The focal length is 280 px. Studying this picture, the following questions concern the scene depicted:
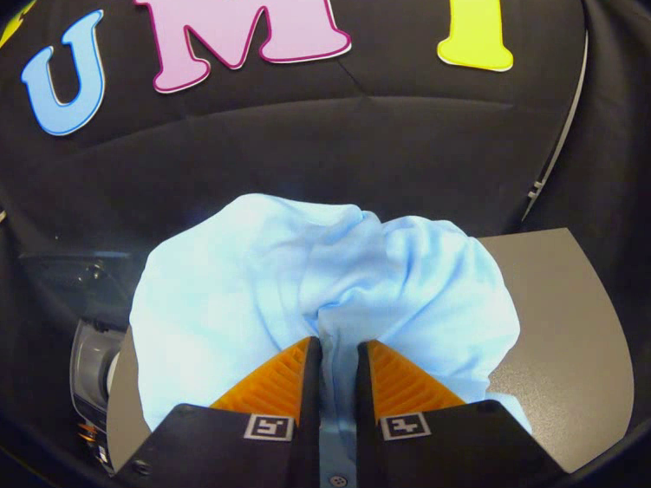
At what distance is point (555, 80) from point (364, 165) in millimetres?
480

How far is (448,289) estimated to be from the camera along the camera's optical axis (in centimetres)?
15.3

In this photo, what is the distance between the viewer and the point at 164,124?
435 millimetres

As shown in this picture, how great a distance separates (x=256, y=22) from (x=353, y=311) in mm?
472

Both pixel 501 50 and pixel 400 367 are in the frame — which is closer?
pixel 400 367

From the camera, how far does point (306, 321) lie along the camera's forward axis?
0.156 meters

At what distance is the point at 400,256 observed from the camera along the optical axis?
171 millimetres

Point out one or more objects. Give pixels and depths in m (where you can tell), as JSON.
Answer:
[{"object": "pale blue shirt", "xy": [315, 286], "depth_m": 0.164}, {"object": "grey tabletop", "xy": [571, 338]}]

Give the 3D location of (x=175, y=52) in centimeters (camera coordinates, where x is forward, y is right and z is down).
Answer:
(32.1, -26.4, -36.4)

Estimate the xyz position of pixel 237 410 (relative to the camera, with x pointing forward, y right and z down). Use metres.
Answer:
(0.081, -0.032, 0.068)

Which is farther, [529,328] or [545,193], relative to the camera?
[545,193]

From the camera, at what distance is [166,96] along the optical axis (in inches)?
15.33

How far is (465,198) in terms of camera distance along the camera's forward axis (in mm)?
596

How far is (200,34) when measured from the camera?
0.986 ft

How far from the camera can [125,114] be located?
0.404 meters

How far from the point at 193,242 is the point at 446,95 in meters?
0.475

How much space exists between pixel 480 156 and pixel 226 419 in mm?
622

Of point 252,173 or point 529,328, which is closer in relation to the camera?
point 529,328
